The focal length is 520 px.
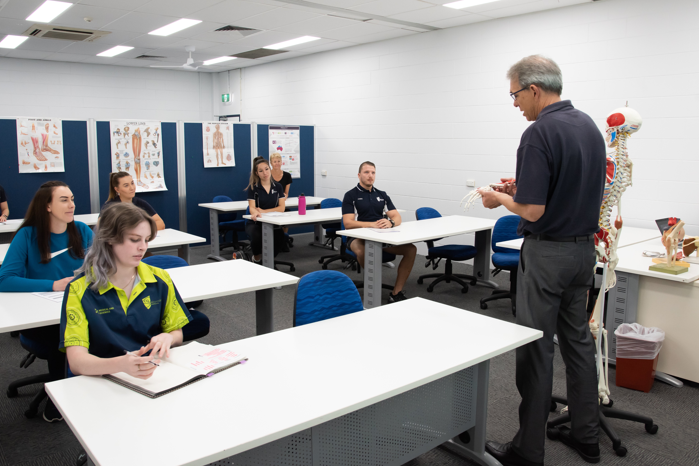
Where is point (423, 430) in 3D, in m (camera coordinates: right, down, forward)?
(0.28, 0.75, 1.98)

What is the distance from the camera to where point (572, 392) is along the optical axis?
2243 mm

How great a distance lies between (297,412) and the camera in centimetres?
140

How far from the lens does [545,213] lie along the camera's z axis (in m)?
2.01

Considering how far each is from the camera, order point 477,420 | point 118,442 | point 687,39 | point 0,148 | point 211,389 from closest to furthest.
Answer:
point 118,442
point 211,389
point 477,420
point 687,39
point 0,148

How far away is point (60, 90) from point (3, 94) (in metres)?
0.80

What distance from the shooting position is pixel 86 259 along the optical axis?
1.80m

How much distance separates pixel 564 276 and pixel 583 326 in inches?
11.2

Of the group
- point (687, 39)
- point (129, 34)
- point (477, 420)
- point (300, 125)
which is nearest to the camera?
point (477, 420)

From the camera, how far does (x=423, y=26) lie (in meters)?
5.88

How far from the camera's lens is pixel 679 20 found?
4243 mm

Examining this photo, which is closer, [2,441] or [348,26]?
[2,441]

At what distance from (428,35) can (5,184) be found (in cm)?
494

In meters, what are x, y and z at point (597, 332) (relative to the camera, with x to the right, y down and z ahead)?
(1.18, 0.47, 2.46)

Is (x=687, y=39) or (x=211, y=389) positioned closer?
(x=211, y=389)

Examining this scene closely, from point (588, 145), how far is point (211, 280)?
1.90m

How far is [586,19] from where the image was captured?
15.7 ft

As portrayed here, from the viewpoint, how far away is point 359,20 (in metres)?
5.68

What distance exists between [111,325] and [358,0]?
4.09 m

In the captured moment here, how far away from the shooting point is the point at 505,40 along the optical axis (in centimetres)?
540

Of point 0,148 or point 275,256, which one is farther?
point 275,256

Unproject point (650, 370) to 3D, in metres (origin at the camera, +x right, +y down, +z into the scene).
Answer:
(1.73, 0.79, 2.99)

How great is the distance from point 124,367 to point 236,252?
4.36 metres
